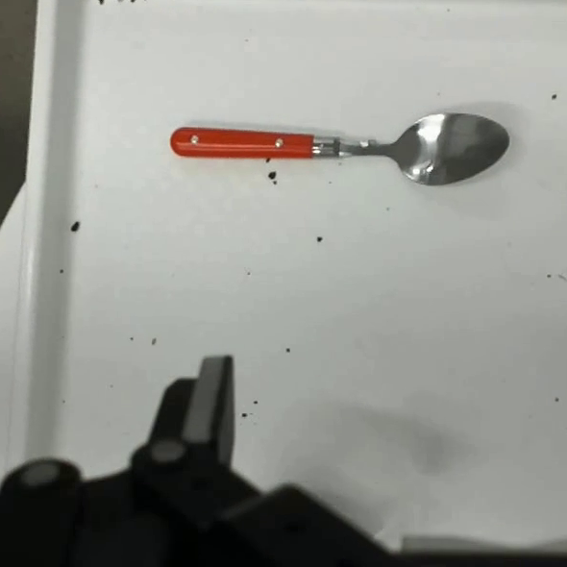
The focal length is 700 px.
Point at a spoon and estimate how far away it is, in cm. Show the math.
Position in the image: (455, 143)
Opposite edges: (172, 149), (506, 149)
Size in the image = 506 - 172 = 334 px
Physical size ≈ 19.2 cm
Depth = focal length × physical size / size in the image = 700 × 19.2 / 334 = 40.2 cm
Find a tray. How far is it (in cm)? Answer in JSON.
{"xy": [420, 311], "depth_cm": 41.1}
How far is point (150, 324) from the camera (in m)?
0.435
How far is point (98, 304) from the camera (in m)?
0.440
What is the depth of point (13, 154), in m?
1.259
